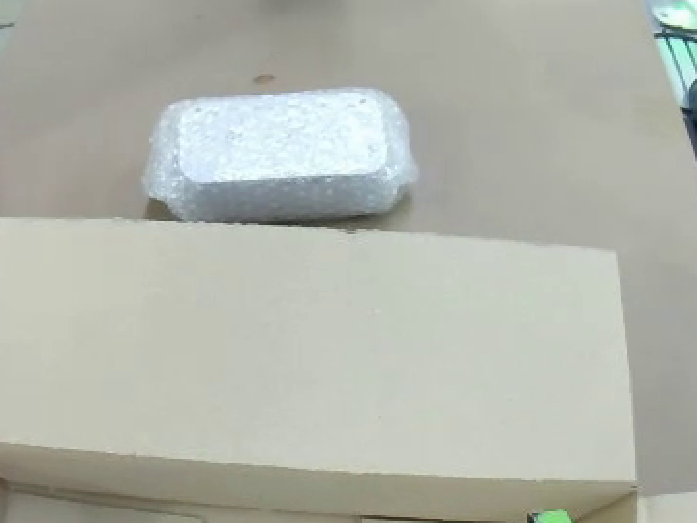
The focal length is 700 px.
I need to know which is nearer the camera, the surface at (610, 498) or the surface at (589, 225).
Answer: The surface at (610, 498).
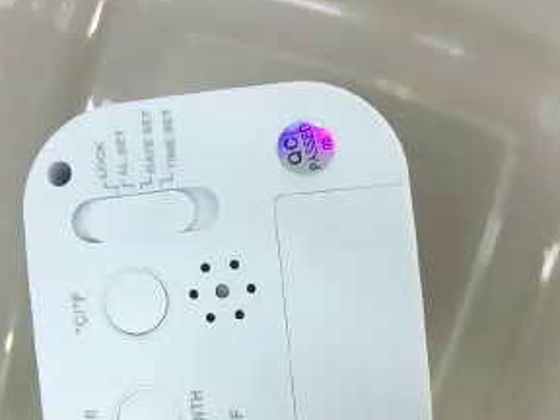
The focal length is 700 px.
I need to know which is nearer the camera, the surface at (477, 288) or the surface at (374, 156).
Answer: The surface at (374, 156).
